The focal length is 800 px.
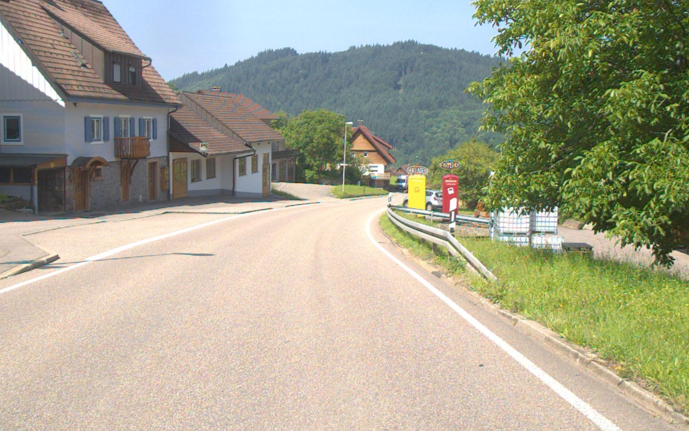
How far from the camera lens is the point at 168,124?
52.0 metres

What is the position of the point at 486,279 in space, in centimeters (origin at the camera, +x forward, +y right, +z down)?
(1178, 206, 88)

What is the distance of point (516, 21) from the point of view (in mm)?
13948

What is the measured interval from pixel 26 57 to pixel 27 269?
28.4 metres

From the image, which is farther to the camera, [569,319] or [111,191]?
[111,191]

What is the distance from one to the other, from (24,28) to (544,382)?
122 feet

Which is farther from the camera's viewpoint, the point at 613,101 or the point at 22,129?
the point at 22,129

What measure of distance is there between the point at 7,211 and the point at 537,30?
87.2 feet

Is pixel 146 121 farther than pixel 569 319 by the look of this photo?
Yes

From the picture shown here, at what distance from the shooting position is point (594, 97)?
13277 mm

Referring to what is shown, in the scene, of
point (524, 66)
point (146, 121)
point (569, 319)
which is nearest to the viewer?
point (569, 319)

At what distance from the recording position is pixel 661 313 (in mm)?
8183

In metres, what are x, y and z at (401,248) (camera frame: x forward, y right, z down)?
(20.67, 1.46, 0.81)

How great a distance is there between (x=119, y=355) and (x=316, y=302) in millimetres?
3783

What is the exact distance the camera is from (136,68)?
46.6 m

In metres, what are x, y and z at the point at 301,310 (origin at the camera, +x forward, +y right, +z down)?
(9.75, -0.52, 1.09)

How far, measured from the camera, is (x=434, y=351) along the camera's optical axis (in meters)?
7.62

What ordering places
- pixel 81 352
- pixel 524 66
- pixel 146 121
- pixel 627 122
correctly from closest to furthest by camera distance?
pixel 81 352, pixel 627 122, pixel 524 66, pixel 146 121

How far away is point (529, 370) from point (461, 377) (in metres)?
0.71

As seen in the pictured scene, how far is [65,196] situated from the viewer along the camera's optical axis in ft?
127

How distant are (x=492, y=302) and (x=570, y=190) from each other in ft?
11.6

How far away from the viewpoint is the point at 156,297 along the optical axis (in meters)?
10.6

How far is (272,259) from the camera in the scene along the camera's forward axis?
16350 millimetres
